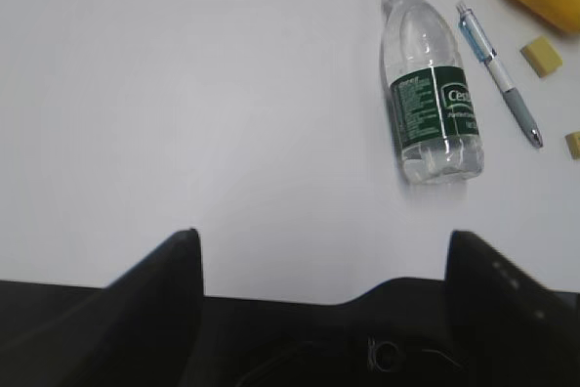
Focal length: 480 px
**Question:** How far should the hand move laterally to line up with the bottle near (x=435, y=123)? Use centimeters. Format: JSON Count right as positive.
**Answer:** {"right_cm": 8.5}

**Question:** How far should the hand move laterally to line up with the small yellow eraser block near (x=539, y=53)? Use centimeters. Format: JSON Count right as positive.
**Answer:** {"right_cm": 19.7}

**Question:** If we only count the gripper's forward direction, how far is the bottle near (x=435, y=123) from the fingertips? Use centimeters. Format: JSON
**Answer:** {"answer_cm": 22.7}

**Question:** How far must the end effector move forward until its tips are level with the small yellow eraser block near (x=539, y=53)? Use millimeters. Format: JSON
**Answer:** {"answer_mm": 329}

